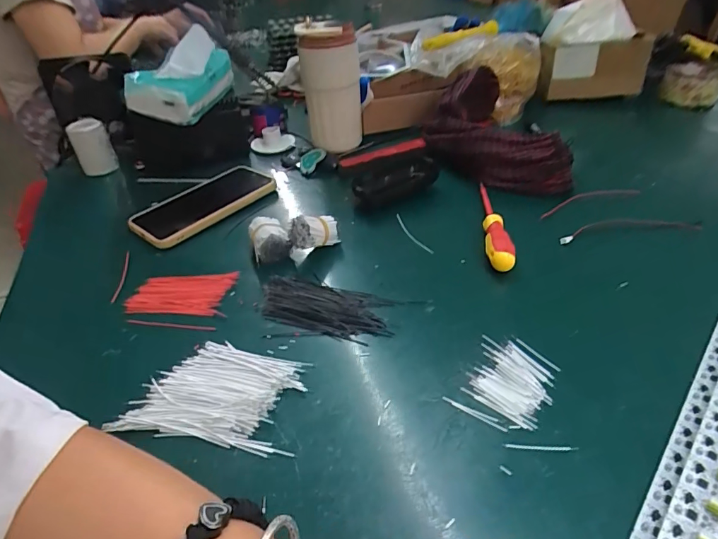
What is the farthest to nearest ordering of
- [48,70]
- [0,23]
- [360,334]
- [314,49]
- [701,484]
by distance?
[0,23] → [48,70] → [314,49] → [360,334] → [701,484]

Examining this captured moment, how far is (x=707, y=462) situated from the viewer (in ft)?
0.868

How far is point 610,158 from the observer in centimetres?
71.9

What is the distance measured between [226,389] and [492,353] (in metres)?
0.202

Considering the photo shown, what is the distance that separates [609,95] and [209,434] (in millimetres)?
780

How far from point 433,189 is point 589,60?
0.396 metres

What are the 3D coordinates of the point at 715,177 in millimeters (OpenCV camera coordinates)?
(429, -111, 542)

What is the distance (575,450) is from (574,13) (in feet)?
2.435

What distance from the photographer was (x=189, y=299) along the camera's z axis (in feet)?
1.365

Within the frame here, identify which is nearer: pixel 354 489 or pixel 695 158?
pixel 354 489

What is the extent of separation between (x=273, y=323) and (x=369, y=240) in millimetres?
154

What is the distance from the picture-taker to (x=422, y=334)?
0.373 m

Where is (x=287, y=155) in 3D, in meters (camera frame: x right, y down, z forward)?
(-0.101, -0.160, 0.635)

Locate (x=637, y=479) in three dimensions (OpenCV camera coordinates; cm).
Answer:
(16.6, 12.6, 26.9)

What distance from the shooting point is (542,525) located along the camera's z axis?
0.825 ft

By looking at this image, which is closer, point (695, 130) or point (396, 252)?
point (396, 252)

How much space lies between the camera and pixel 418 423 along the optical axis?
0.307 meters

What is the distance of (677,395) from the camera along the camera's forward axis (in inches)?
12.42

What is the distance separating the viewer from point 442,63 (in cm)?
63.5

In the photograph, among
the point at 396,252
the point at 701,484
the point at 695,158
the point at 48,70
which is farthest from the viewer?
the point at 48,70

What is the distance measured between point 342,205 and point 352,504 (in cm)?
33.9

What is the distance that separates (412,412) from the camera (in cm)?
31.4

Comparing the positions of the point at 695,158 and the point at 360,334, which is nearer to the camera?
the point at 360,334
